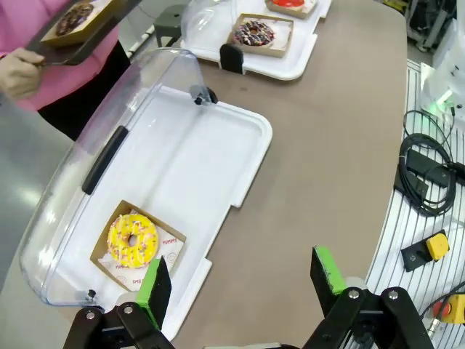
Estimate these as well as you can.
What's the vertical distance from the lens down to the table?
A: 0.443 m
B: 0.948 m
A
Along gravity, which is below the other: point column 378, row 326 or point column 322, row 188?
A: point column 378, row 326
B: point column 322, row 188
B
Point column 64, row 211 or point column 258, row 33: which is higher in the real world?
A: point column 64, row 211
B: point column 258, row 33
A
